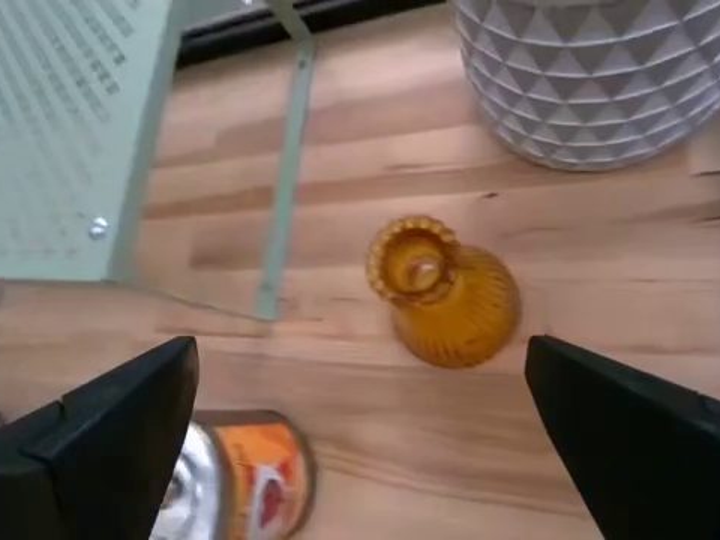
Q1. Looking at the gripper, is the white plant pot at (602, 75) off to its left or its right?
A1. Right

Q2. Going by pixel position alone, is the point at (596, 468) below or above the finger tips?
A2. Below

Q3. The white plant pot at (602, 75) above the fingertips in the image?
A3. Yes

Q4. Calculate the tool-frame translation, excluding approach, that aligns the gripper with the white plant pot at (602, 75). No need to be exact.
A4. Right 9 cm, up 6 cm

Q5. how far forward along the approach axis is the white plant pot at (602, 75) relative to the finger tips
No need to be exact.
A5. 10 cm

